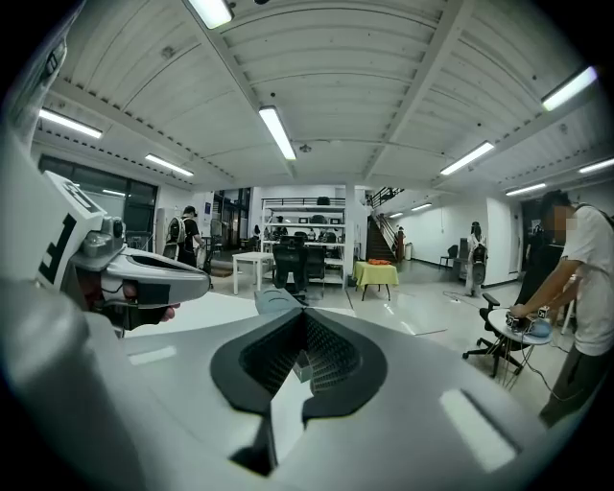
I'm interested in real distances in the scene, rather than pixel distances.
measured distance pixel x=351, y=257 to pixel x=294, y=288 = 1.9m
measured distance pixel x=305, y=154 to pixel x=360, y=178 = 1.6m
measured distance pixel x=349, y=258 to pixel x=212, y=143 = 3.9m
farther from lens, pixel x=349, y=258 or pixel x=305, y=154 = pixel x=349, y=258
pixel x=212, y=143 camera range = 2.2m
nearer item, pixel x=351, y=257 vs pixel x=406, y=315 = pixel x=406, y=315
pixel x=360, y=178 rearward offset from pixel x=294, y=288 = 1.5m
